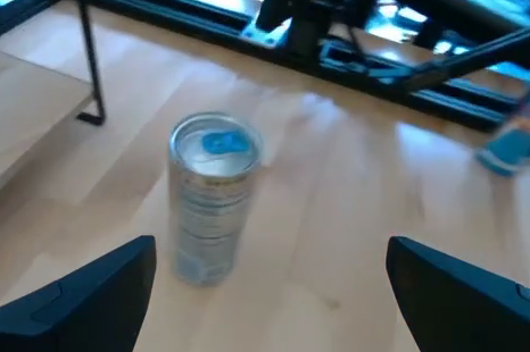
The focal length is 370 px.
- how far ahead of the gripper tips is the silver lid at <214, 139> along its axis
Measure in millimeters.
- 103 mm
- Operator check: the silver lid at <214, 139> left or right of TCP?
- left
